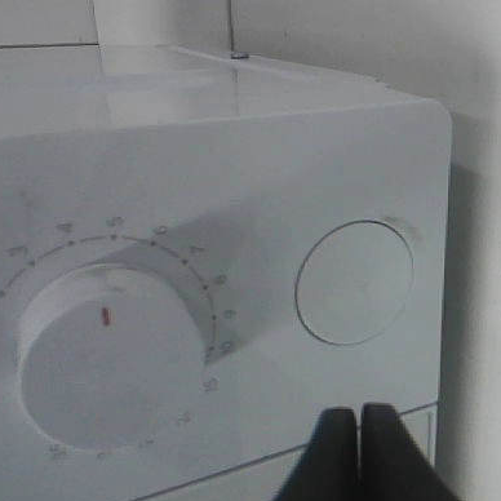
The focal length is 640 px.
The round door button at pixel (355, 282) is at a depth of 0.172 metres.
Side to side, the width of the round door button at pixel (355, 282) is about 0.036 metres.
